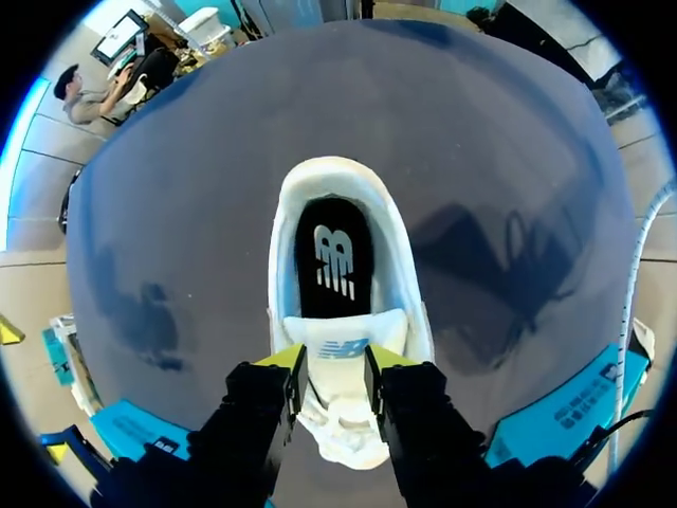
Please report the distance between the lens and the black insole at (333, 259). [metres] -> I'd estimate 0.16 m.
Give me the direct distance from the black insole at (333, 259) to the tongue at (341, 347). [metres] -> Around 0.07 m.
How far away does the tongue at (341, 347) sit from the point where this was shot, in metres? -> Roughly 0.11 m.
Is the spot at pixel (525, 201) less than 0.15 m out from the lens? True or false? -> False
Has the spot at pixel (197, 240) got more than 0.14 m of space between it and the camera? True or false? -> True
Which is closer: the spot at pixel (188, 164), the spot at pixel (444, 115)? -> The spot at pixel (444, 115) is closest.
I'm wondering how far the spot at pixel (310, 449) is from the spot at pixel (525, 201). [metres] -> Approximately 0.41 m.
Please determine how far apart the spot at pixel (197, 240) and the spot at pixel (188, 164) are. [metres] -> About 0.11 m.
